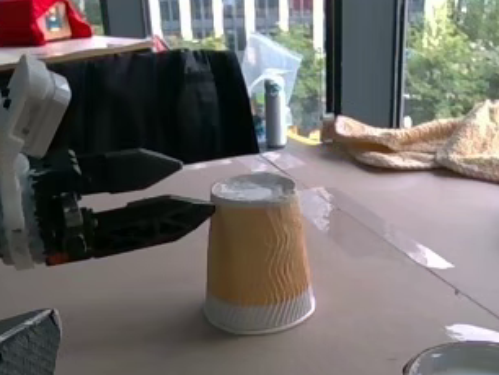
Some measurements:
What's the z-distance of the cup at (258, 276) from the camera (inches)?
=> Around 15.1 in.
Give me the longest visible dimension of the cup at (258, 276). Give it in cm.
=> Best guess, 10.0 cm.
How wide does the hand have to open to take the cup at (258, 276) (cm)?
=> Best guess: 6.0 cm.
